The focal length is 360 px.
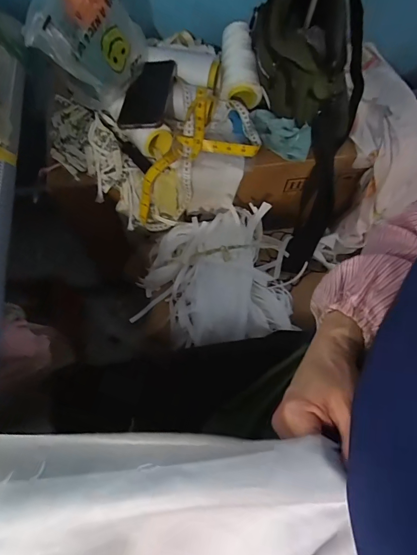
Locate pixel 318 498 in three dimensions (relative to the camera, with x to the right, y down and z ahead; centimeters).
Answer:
(7.3, 14.6, 24.2)

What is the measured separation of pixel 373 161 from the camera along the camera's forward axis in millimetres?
689

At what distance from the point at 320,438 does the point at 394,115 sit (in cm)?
64.8

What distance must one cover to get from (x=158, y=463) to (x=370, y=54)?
0.828 meters

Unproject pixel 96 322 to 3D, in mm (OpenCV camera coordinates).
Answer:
(-328, 132, 1057)

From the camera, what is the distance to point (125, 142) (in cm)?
65.7

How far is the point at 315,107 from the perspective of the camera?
581 mm

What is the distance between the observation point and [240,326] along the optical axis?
23.93 inches

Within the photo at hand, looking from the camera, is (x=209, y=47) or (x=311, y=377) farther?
(x=209, y=47)

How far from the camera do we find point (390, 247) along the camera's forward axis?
382 mm

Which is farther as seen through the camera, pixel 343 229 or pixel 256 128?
pixel 343 229

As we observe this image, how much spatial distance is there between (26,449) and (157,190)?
485 millimetres

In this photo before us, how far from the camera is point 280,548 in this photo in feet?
0.851

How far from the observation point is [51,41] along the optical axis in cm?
51.5

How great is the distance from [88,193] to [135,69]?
0.235 meters

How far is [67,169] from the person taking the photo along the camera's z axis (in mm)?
633

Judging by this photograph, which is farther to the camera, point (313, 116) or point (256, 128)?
point (256, 128)

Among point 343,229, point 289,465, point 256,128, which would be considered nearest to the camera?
point 289,465

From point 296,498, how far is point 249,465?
3.6 cm

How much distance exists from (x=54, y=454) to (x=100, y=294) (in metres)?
0.799

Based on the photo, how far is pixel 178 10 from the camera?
78.2 cm

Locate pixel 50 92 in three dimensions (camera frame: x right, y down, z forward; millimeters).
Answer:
(-301, -352, 682)

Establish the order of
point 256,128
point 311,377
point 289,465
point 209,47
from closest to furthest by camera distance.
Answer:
point 289,465 < point 311,377 < point 256,128 < point 209,47
